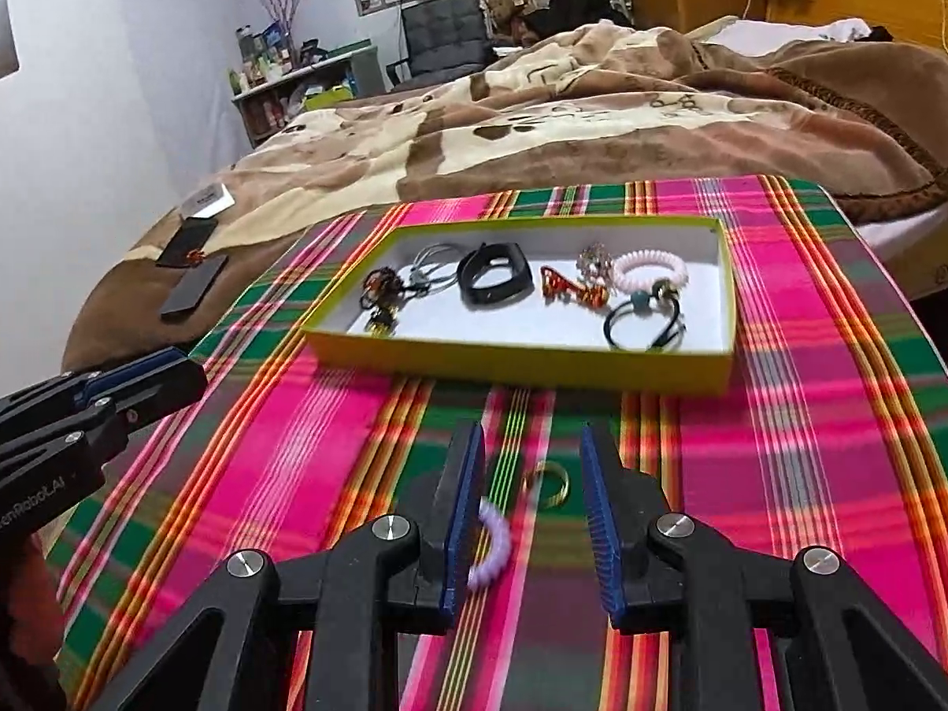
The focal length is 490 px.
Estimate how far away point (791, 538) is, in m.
0.17
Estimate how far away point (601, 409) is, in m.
0.26
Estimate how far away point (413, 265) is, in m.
0.39
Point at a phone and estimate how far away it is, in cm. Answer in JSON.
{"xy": [187, 294], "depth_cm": 62.1}
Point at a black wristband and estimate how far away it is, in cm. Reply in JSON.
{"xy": [476, 262], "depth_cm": 38.5}
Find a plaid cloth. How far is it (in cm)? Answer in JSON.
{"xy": [844, 439], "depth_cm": 20.4}
